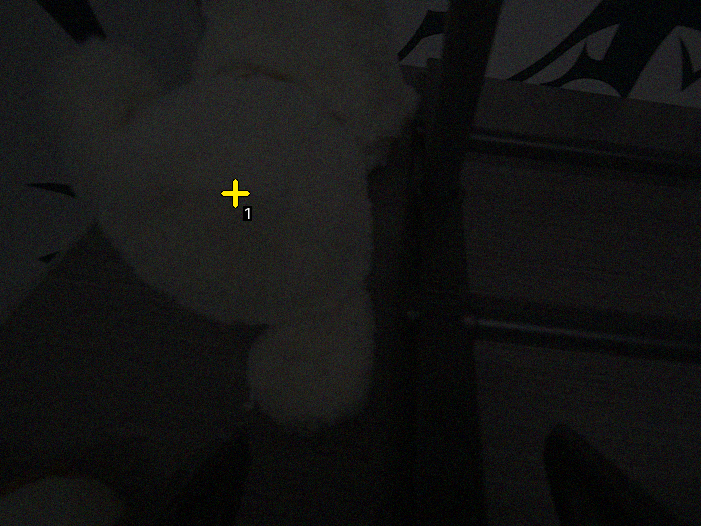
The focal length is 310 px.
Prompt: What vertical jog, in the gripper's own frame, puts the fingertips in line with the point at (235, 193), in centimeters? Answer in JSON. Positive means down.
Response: {"down_cm": -6.1}

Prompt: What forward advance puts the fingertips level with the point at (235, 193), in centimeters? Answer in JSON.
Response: {"value_cm": 4.6}

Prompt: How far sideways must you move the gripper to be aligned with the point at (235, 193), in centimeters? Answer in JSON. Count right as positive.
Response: {"right_cm": -5.5}

